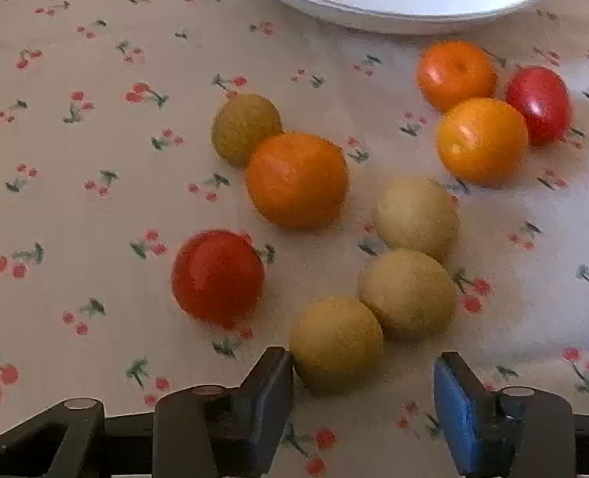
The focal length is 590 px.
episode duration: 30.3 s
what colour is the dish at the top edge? The dish at the top edge is white.
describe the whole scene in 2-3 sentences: Several small round fruits in tan, orange and red are spread on a light cloth with a red cherry-like print. Part of a white dish shows at the top edge. Two dark gripper fingers reach in from the bottom, near one of the tan fruits.
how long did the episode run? 30.3 s
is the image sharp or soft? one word Soft
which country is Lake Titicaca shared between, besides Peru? Bolivia
How far is the tan longan at <336, 342> from me, looking through this camera, in inches? Answer in a sentence. The camera is 6.4 inches from the tan longan at <336, 342>.
